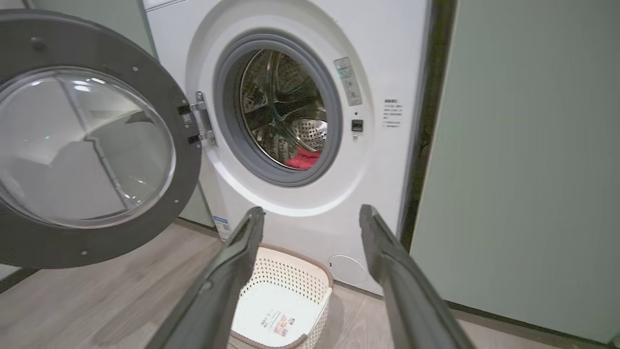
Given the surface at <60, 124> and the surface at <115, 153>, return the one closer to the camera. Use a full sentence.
Looking at the surface at <60, 124> and the surface at <115, 153>, the camera sits closer to the surface at <60, 124>.
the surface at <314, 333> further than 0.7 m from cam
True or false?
False
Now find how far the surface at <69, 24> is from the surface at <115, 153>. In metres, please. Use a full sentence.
distance from the surface at <115, 153> to the surface at <69, 24> is roughly 0.225 m
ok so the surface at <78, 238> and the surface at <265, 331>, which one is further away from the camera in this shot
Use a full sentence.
As for the surface at <78, 238> and the surface at <265, 331>, the farther away is the surface at <265, 331>.
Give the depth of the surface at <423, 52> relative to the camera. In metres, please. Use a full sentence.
In this image, the depth of the surface at <423, 52> is roughly 0.345 m.
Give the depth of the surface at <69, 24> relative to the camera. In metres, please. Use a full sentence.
From the lens, the surface at <69, 24> is about 0.353 m away.
